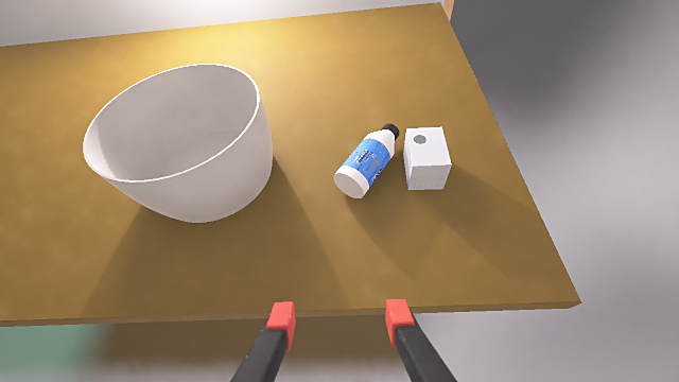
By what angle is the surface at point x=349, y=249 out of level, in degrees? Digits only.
0
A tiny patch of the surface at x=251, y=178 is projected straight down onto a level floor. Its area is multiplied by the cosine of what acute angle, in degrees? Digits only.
81
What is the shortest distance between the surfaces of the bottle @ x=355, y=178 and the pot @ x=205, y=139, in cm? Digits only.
10.5
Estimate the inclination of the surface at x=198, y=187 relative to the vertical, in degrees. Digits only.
2
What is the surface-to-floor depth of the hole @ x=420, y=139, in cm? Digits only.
1.0
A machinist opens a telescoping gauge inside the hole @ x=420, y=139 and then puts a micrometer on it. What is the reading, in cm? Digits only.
1.9
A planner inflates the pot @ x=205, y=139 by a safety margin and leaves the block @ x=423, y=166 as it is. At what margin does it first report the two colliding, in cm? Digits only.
20.9
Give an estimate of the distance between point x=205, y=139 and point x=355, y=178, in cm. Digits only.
32.3
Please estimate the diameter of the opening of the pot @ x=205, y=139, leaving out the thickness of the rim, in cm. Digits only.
23.2
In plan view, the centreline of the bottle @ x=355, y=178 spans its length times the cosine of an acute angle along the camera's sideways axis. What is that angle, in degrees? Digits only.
56
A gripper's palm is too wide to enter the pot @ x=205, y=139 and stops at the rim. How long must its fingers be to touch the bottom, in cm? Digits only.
12.7
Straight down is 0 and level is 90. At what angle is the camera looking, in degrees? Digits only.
35
